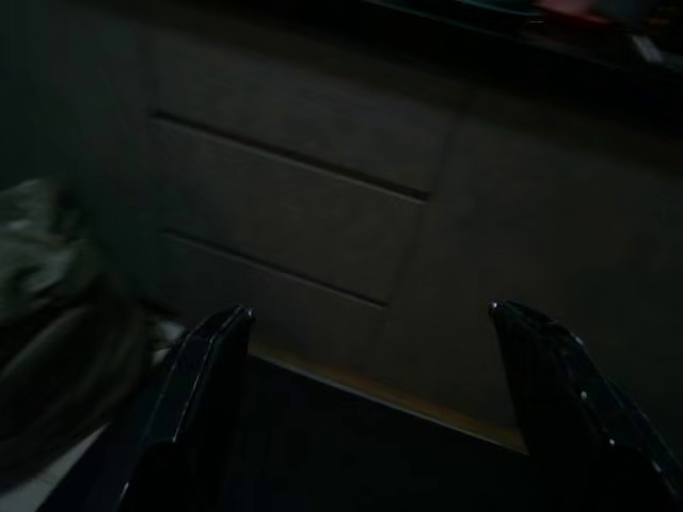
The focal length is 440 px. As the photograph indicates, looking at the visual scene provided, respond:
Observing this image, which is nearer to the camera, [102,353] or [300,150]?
[300,150]

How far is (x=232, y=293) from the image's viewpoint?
87.1 cm

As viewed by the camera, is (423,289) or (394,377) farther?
(394,377)

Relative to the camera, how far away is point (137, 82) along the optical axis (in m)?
0.645

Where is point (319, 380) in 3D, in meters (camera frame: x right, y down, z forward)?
(-0.059, 0.281, 0.974)

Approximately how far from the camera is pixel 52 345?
673mm

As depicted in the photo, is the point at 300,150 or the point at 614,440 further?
the point at 300,150

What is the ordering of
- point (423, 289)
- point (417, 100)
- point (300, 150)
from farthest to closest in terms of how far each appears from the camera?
1. point (423, 289)
2. point (300, 150)
3. point (417, 100)

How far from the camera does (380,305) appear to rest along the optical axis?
786mm

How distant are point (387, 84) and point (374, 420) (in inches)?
26.85

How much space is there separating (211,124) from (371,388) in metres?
0.628

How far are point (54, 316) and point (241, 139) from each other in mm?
399

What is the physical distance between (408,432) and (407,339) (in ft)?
0.787

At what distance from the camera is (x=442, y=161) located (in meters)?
0.599

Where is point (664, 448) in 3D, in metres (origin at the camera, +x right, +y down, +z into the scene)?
(0.046, 0.028, 0.063)

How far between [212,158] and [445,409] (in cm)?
68.3

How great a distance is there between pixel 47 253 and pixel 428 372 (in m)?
0.692

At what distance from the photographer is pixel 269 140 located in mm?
645

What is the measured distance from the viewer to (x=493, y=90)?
53.0cm

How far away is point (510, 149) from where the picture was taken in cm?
56.6

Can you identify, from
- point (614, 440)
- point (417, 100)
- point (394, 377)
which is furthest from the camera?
point (394, 377)

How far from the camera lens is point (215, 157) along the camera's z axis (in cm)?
68.6

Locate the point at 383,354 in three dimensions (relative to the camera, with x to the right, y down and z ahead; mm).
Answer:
(75, 198, 863)
